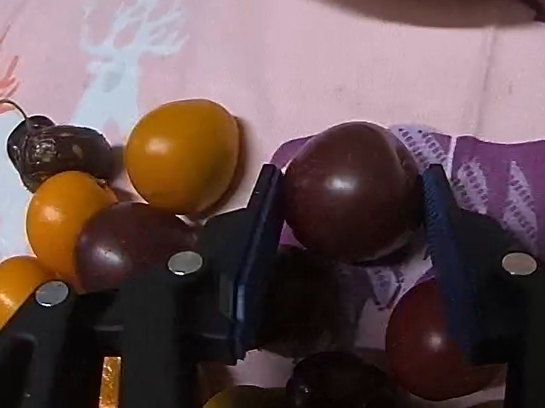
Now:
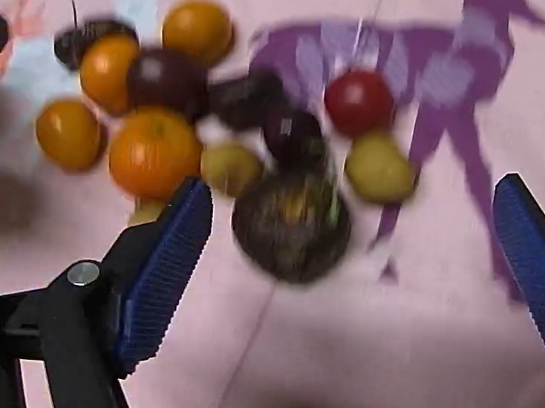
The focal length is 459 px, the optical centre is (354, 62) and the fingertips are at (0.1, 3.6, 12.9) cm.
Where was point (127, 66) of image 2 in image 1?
[77, 233]
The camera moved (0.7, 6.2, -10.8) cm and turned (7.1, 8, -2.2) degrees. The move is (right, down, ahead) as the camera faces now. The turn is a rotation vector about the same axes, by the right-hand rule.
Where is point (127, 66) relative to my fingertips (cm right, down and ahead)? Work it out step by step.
Same point in image 1: (77, 233)
Lens distortion: too large to triangulate
Estimated depth ~ 21.1 cm
Right of the camera ~ -11.4 cm
Down from the camera ~ 0.2 cm
Offset = (right, down, depth) - fingertips = (-11.4, 0.2, 21.1) - (0.1, 3.6, 12.9) = (-11.5, -3.4, 8.2) cm
Between the fingers? no
